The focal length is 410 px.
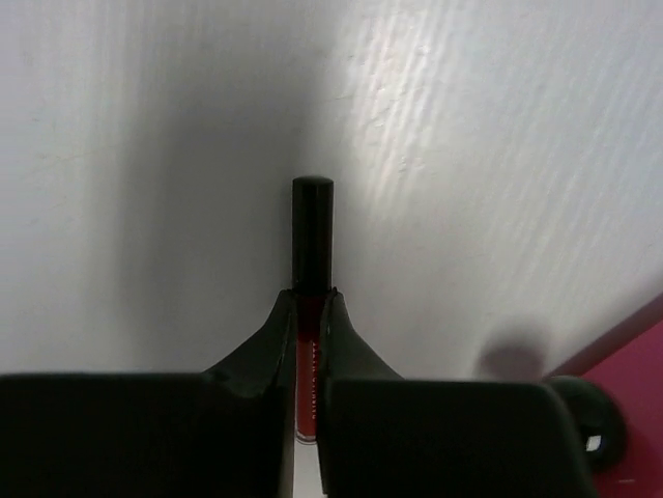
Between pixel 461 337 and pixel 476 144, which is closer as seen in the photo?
pixel 476 144

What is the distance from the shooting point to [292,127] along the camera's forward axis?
0.128 metres

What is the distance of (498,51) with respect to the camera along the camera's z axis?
0.404 ft

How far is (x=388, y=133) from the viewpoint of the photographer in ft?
0.428

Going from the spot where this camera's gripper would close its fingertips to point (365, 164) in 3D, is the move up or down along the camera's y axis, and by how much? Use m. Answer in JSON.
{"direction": "up", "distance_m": 0.046}

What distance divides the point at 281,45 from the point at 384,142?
4.3cm

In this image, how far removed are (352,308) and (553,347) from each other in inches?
3.31

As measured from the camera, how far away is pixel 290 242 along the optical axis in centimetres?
14.2

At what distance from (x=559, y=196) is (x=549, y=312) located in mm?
46

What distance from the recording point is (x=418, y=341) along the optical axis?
0.158m

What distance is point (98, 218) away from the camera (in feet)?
0.446

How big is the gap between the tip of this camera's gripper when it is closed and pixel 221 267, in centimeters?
3.6

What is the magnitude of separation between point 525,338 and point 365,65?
0.119 metres

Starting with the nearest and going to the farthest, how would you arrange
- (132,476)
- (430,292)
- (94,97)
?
(132,476), (94,97), (430,292)

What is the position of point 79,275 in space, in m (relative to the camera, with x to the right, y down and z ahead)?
(-0.090, 0.007, 0.143)

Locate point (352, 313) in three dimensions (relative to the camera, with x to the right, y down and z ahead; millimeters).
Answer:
(8, 22, 152)

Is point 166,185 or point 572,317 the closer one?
point 166,185

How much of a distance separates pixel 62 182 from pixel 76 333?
57 millimetres

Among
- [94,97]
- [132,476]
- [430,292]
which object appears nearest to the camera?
[132,476]

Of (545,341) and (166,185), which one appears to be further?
(545,341)

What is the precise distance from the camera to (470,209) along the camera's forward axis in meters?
0.140

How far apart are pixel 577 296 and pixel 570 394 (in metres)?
0.043

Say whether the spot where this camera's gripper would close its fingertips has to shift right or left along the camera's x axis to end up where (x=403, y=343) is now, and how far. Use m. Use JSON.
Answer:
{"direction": "right", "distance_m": 0.034}

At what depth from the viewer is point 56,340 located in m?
0.151

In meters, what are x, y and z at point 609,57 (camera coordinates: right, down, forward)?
(0.087, -0.062, 0.125)

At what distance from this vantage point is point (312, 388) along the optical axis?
5.49 inches

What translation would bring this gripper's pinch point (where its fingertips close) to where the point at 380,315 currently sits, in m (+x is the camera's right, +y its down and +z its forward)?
(0.025, 0.006, 0.004)
